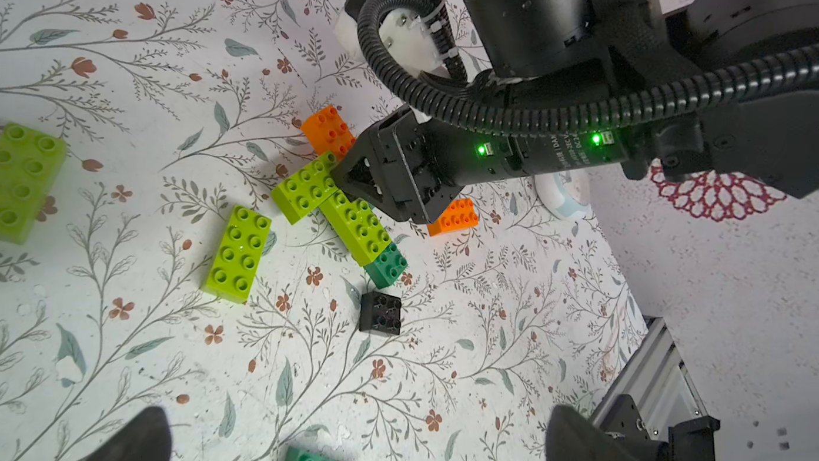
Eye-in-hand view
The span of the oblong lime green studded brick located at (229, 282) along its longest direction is 0.065 metres.
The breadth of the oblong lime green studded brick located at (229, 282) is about 0.031 metres.
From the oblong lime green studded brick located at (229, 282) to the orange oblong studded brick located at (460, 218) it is 0.262 metres.
